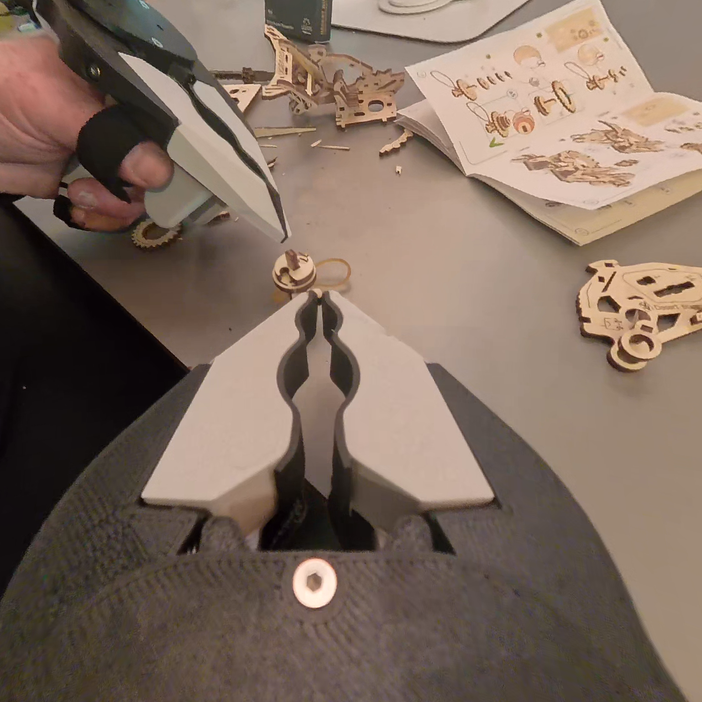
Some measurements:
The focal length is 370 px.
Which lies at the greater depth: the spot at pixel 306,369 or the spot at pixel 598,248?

I think the spot at pixel 598,248.

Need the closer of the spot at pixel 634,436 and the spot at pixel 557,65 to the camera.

Closer: the spot at pixel 634,436

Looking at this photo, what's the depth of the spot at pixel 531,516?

Approximately 0.067 m.

